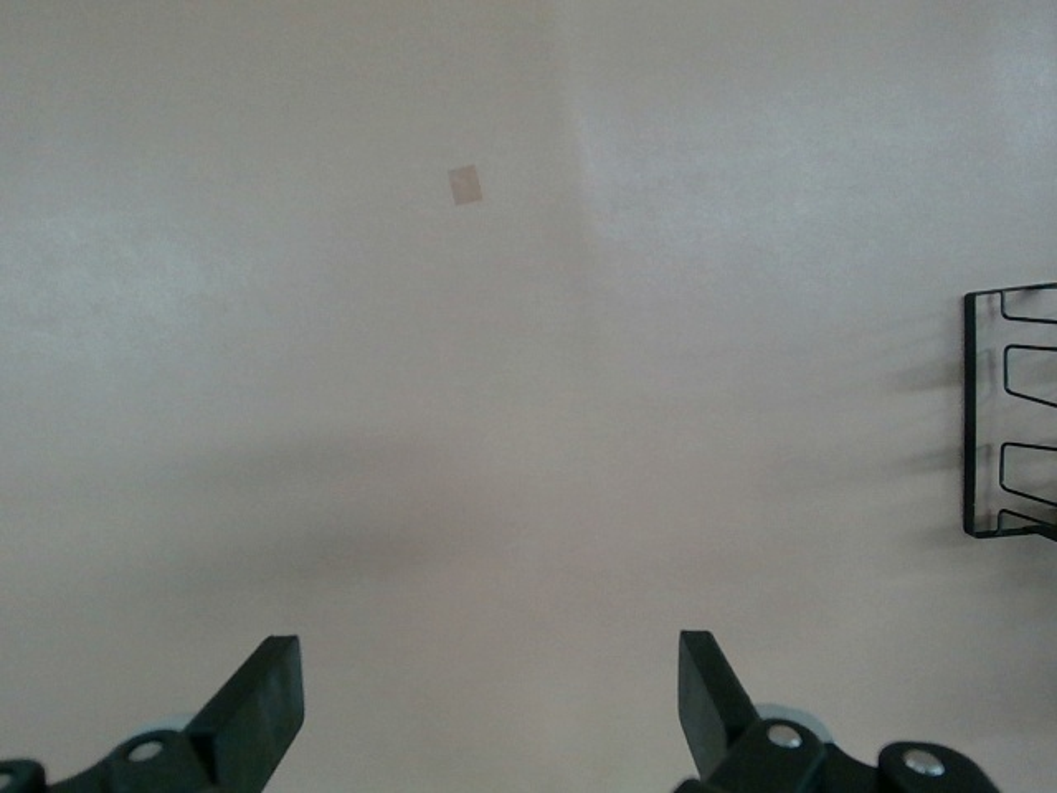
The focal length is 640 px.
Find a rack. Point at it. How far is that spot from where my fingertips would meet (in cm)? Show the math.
Where the fingertips would meet: pixel (493, 645), depth: about 16.4 cm
Rack: pixel (1011, 413), depth: about 57.7 cm
Forward = object depth - fingertip depth = 57.7 - 16.4 = 41.3 cm
Right of the fingertips: about 44.5 cm
Down from the fingertips: about -5.3 cm
Total distance = sqrt(forward^2 + right^2 + down^2) = sqrt(41.3^2 + 44.5^2 + (-5.3)^2) = 60.9 cm
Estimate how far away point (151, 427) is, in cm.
57.2
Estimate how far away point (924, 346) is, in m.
0.568
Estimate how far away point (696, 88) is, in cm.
53.5
